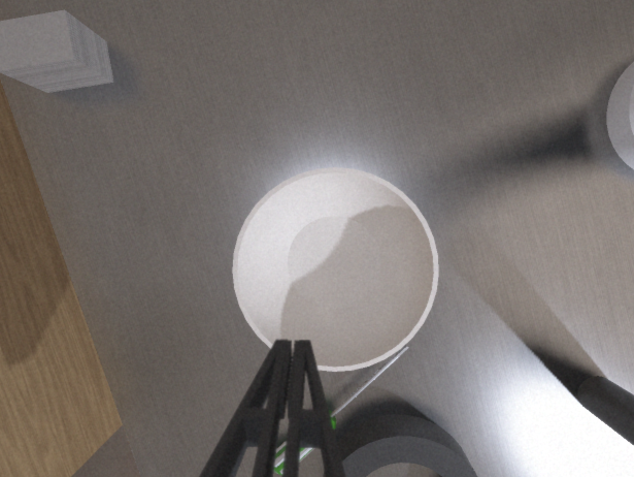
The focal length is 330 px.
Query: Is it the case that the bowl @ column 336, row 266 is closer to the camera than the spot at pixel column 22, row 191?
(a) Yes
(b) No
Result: (a) Yes
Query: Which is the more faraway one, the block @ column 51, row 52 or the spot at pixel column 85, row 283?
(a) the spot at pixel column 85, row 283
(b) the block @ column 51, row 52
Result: (a) the spot at pixel column 85, row 283
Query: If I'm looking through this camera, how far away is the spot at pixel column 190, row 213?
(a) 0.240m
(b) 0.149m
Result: (a) 0.240m
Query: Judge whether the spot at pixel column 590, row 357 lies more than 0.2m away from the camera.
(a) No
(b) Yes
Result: (b) Yes
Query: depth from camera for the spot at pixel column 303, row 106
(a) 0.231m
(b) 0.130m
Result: (a) 0.231m
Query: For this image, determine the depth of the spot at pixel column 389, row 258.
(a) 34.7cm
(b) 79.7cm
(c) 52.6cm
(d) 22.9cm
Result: (d) 22.9cm
